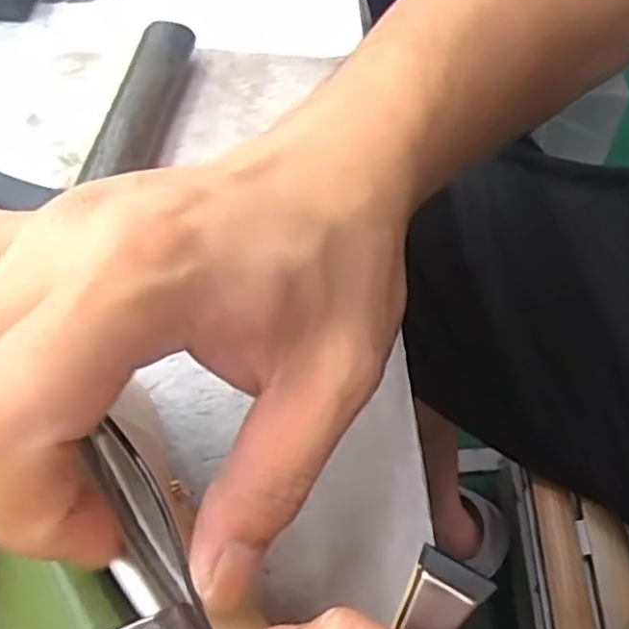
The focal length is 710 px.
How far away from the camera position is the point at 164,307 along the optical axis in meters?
0.159

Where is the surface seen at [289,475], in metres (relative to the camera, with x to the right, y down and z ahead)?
(-0.004, 0.040, 0.182)

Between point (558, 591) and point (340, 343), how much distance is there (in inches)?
15.65

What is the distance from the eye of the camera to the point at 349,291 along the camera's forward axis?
0.609ft

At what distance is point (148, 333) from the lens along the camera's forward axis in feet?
0.521

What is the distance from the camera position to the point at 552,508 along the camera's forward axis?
51.8 centimetres

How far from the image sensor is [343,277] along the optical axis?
0.608 ft

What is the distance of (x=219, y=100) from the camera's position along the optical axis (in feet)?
1.180

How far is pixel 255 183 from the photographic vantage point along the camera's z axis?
0.611 feet

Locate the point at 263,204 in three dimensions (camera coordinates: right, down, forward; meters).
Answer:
(-0.011, -0.027, 0.179)

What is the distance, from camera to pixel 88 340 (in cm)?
15.0

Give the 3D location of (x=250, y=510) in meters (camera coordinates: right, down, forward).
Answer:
(-0.014, 0.048, 0.180)

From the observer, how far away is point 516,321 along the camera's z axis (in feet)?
1.697
